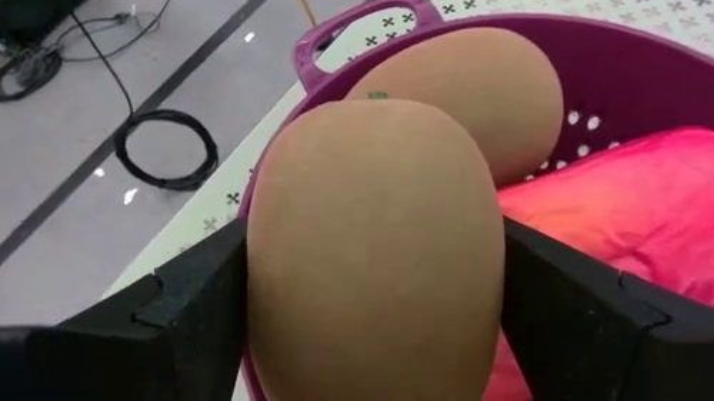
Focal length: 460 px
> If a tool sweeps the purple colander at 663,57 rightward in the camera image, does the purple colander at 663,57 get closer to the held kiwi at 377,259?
no
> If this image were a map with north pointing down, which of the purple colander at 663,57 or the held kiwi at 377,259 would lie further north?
the held kiwi
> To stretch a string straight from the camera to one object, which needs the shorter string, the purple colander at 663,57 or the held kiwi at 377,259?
the held kiwi
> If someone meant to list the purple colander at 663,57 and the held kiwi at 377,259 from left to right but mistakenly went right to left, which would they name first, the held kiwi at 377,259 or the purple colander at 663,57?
the purple colander
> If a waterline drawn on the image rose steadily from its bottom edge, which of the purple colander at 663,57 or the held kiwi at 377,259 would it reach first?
the held kiwi
